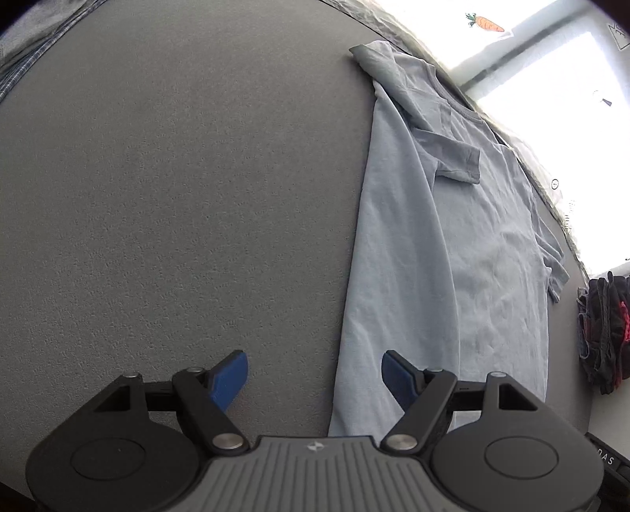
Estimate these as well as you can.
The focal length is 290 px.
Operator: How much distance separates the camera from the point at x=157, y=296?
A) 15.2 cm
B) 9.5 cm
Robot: A
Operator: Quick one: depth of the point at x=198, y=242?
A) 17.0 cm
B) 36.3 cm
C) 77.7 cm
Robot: A
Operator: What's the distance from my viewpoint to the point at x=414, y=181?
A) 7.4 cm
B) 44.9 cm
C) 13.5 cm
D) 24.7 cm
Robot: D
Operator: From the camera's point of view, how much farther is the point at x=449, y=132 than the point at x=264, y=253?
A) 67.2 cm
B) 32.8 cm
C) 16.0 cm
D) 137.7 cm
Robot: C
